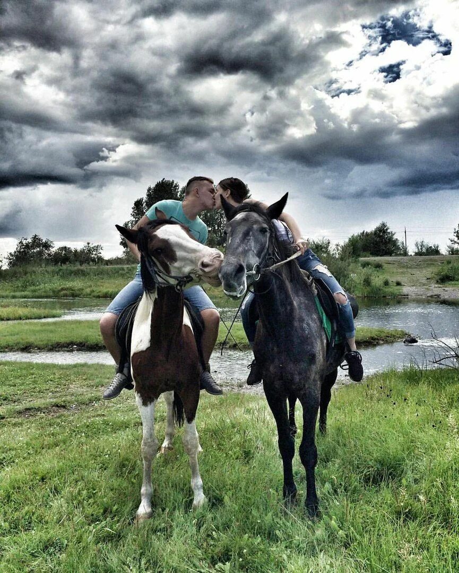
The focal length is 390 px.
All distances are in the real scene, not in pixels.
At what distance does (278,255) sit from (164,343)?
4.24ft

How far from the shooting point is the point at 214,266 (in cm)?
288

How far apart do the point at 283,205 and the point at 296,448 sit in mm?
3320

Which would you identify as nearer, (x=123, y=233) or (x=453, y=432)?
(x=123, y=233)

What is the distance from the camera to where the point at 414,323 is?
20688 millimetres

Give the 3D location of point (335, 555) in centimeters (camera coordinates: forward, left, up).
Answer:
(280, -76, -192)

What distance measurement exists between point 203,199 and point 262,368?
1.85 metres

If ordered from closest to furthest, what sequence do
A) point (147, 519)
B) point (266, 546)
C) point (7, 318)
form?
point (266, 546) → point (147, 519) → point (7, 318)

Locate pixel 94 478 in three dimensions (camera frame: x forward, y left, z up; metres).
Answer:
(4.14, 1.42, -2.02)

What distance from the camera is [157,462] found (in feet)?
15.0

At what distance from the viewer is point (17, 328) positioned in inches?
725

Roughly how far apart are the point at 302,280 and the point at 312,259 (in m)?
0.89

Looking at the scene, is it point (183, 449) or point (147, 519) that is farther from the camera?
point (183, 449)

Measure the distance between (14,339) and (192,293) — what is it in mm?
14314

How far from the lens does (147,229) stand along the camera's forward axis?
3.29 meters

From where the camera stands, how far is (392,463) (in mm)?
3947

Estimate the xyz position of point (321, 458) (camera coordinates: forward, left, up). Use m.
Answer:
(4.47, -1.04, -1.96)

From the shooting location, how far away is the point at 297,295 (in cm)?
376

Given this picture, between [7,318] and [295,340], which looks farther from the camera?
[7,318]

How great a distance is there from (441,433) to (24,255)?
239 feet

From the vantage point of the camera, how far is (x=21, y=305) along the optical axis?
27406mm

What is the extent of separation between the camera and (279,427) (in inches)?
148

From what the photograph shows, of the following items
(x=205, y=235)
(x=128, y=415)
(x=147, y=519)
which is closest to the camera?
(x=147, y=519)
